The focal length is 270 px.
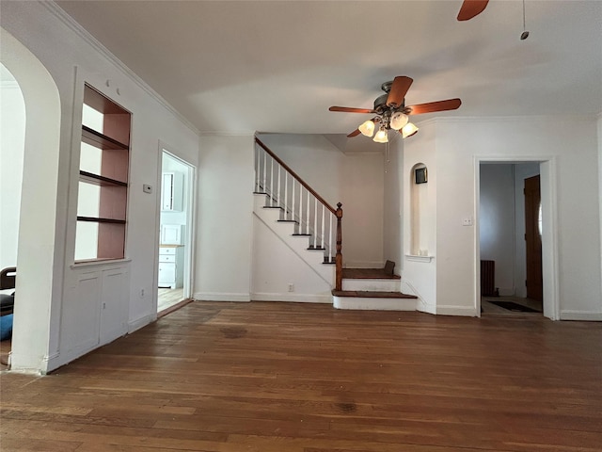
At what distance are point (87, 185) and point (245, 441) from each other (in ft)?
11.6

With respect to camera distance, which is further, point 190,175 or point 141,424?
point 190,175

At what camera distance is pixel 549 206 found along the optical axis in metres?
3.91

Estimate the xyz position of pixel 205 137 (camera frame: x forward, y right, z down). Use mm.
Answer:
(4770, -1671, -1539)

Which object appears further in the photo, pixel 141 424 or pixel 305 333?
pixel 305 333

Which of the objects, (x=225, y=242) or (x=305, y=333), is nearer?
(x=305, y=333)

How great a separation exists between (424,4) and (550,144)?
3.35 meters

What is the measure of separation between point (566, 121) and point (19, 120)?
24.2 ft

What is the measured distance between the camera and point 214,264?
466 cm

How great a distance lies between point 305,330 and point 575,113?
4.77 m

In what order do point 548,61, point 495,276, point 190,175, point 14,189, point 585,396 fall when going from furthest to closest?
point 495,276 > point 190,175 > point 14,189 > point 548,61 > point 585,396

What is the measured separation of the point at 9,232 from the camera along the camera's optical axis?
3.33 metres

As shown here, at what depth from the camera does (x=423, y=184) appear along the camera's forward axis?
174 inches

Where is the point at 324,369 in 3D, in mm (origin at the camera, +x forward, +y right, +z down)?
(2285, 201, 1203)

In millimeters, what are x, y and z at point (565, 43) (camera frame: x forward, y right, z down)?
(2393, 2324, -1598)

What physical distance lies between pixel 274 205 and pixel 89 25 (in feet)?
11.6

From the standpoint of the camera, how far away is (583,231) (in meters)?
3.84

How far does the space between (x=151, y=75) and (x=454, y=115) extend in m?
3.98

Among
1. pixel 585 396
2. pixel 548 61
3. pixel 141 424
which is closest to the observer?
pixel 141 424

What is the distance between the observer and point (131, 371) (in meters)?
2.22

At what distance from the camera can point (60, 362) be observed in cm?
226

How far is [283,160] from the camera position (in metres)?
6.05

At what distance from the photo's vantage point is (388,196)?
571 centimetres
